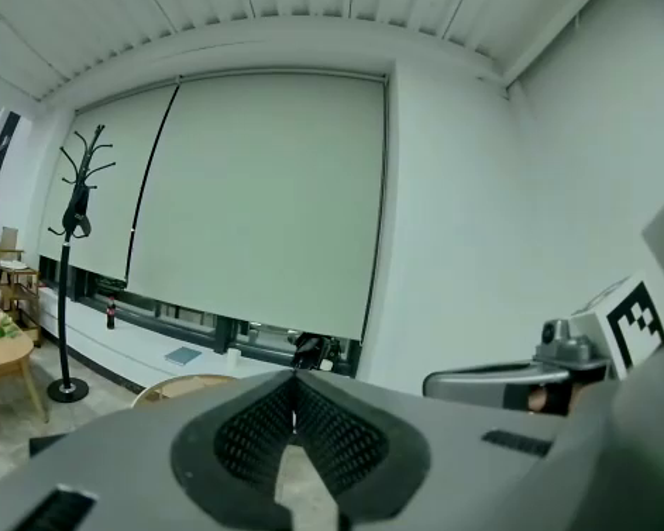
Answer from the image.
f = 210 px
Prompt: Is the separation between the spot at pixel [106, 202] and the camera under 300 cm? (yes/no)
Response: Yes.

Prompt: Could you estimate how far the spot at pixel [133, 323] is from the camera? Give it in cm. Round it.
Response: The spot at pixel [133, 323] sits about 123 cm away.

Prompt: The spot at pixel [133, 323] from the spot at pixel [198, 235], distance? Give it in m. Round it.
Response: My estimate is 0.98 m.

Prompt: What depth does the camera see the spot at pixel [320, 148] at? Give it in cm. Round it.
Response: Close to 131 cm.

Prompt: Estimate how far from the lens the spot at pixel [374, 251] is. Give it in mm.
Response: I'd estimate 1315 mm.

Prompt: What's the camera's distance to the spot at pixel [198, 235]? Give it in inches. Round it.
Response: Roughly 48 in.

